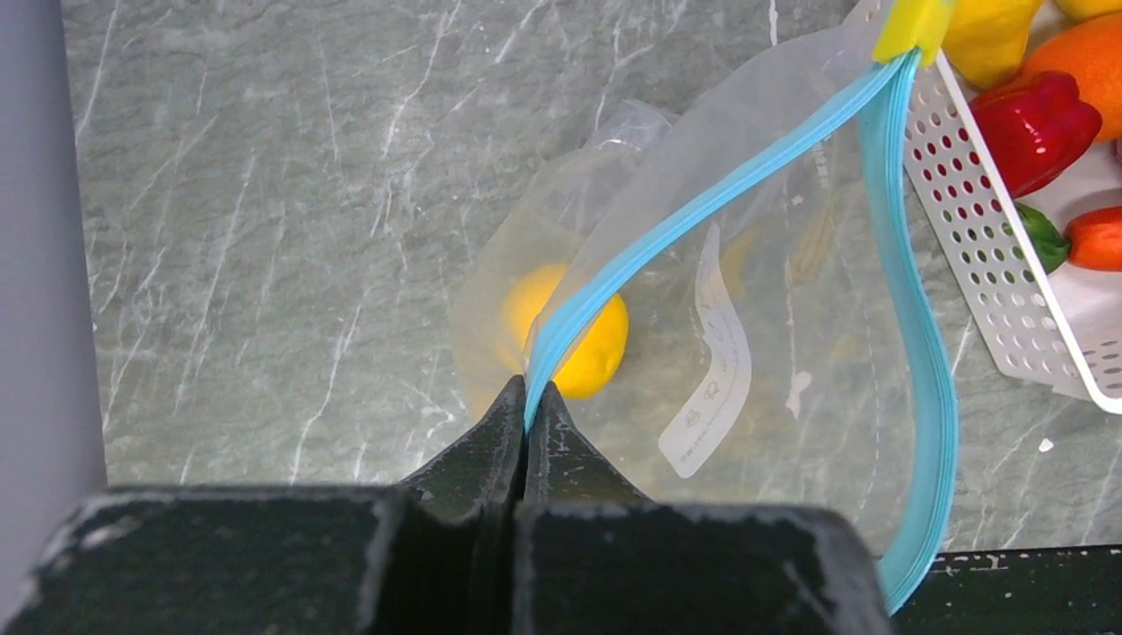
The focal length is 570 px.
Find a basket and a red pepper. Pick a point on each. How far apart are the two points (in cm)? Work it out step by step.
Basket: at (1049, 324), depth ≈ 32.1 cm
Red pepper: at (1037, 126), depth ≈ 30.4 cm
Difference across the image ≈ 10.9 cm
Depth difference = 32.1 - 30.4 = 1.7 cm
Total distance = √(difference across the image² + depth difference²) = √(10.9² + 1.7²) = 11.0 cm
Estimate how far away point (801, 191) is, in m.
0.393
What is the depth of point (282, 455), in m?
0.412
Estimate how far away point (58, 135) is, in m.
0.407
